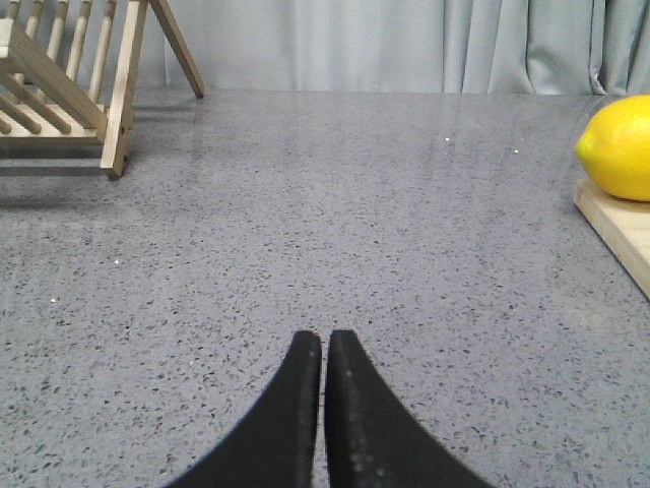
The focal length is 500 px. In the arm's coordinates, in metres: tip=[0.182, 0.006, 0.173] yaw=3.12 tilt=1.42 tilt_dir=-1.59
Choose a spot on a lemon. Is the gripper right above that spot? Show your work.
Lemon: pixel (612, 149)
Where the gripper would land: below the image
Offset right in the image ≈ 0.170 m
Offset up in the image ≈ 0.192 m
Image right, in the arm's axes = (cos(yaw), sin(yaw)) = (cos(3.12), sin(3.12)) = (-1.000, 0.022)
Image up, in the arm's axes = (-sin(yaw), cos(yaw)) = (-0.022, -1.000)
Move = offset right * image right + offset up * image up = 0.170 * (-1.000, 0.022) + 0.192 * (-0.022, -1.000) = (-0.174, -0.188) m
Target = tip + move = (0.182, 0.006) + (-0.174, -0.188) = (0.008, -0.182) m
Length of the move = sqrt((-0.174)^2 + (-0.188)^2) = 0.256 m
Lined up (within 0.02 m)? 0.256 >= 0.02, so no
